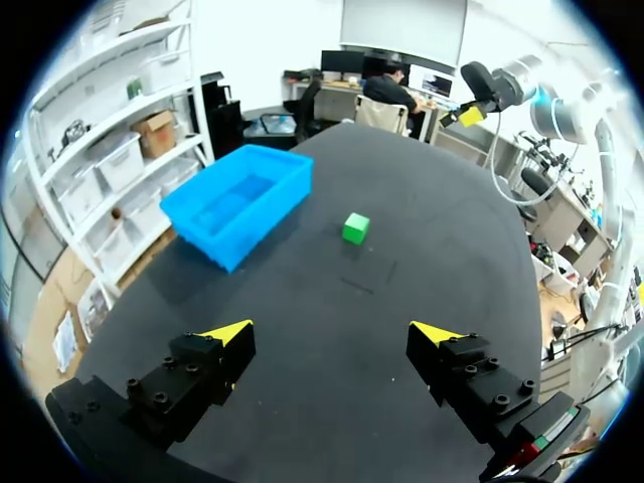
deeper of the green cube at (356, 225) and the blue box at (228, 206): the blue box
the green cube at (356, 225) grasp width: 3.5cm
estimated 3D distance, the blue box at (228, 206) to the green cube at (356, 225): 23.5cm
